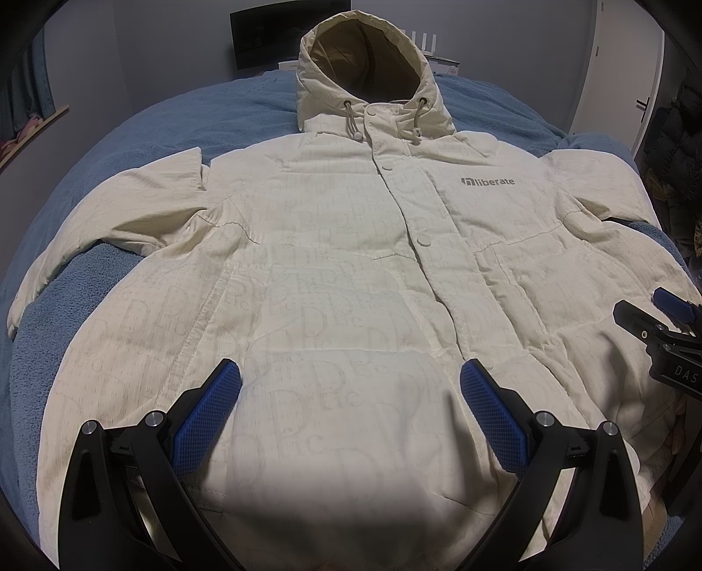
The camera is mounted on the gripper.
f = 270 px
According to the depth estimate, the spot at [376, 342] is 16cm from the camera.
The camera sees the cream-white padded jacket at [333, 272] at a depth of 21cm.
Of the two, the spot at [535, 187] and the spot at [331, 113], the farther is the spot at [331, 113].
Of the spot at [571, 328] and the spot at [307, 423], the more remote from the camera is the spot at [571, 328].
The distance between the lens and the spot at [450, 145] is 36cm.
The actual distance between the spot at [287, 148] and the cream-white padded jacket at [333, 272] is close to 24cm.
